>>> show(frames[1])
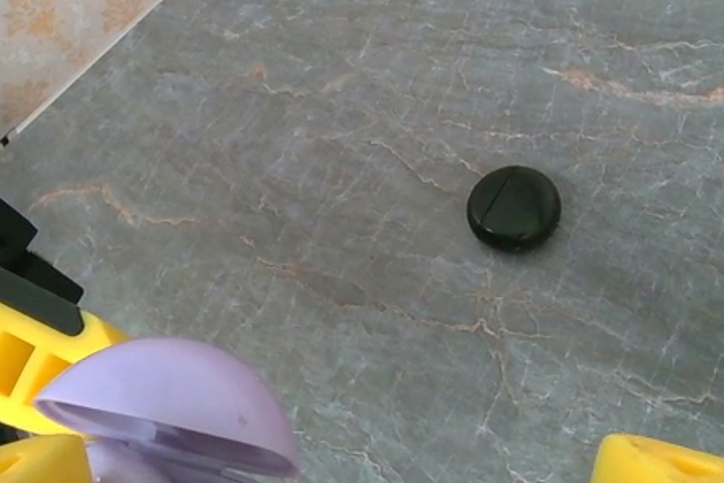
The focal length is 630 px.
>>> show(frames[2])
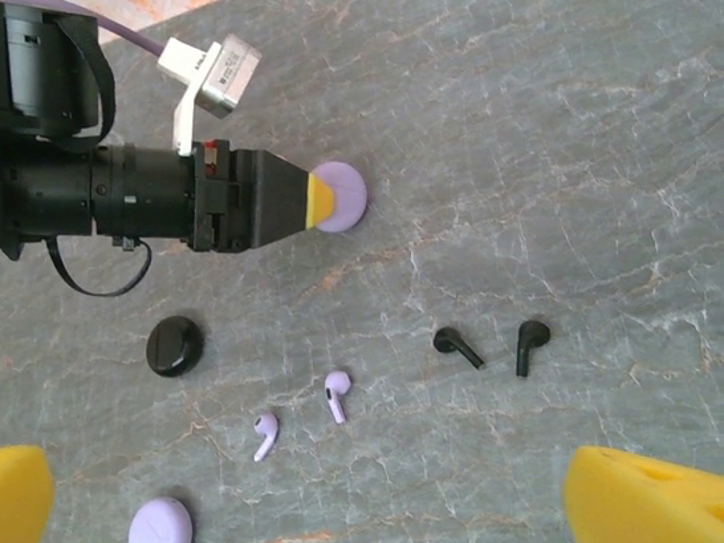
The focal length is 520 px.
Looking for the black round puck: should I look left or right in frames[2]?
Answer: left
